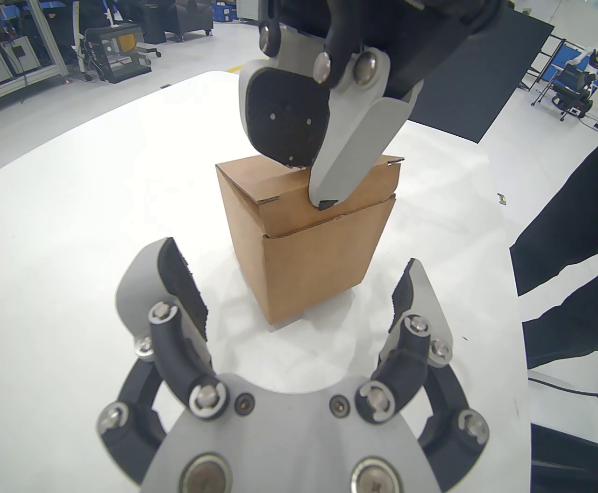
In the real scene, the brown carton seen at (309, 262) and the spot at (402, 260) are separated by thirteen centimetres, point to point.
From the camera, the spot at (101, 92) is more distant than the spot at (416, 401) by one hundred eighty-four centimetres.
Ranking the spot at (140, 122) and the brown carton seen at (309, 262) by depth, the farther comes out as the spot at (140, 122).
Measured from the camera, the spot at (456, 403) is seven centimetres away.
